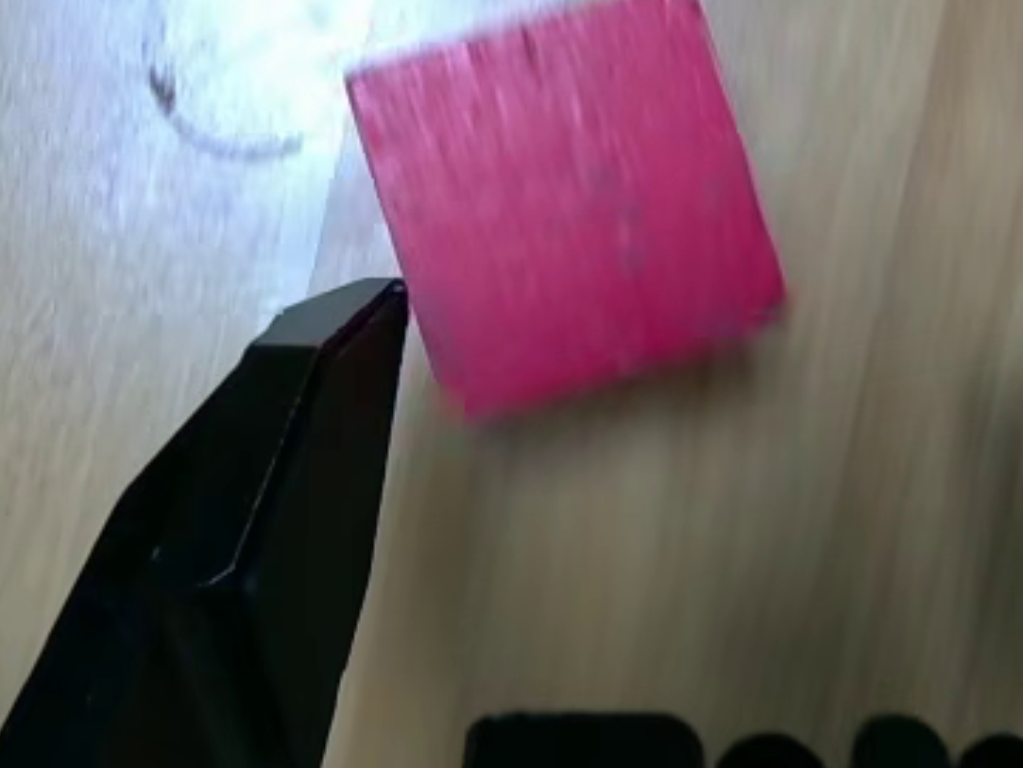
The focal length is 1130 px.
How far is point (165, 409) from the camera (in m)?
0.15
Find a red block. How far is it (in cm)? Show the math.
Position in the image: (562, 171)
Edge pixels: (517, 26), (622, 374)
Apparent size = √((622 − 517)² + (374 − 26)²) = 363 px
Actual size ≈ 3.9 cm
Depth = focal length × actual size / apparent size = 1130 × 3.9 / 363 = 12.1 cm
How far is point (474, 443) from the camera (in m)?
0.16
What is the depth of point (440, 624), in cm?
15.6
